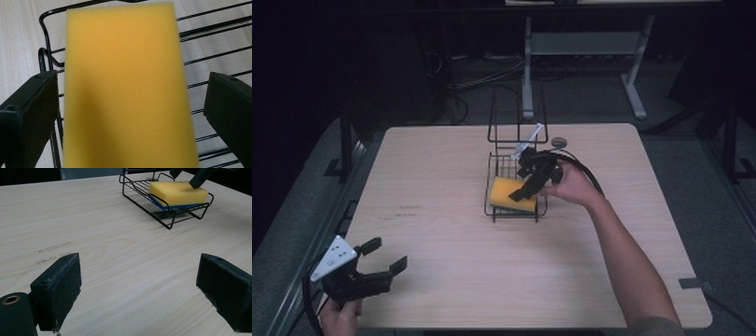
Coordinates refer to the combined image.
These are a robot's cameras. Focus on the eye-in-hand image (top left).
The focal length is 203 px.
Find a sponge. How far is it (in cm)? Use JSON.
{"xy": [124, 71], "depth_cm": 11.5}
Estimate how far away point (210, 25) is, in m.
0.189
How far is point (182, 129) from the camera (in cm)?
10.3
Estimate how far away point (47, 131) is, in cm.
8.1
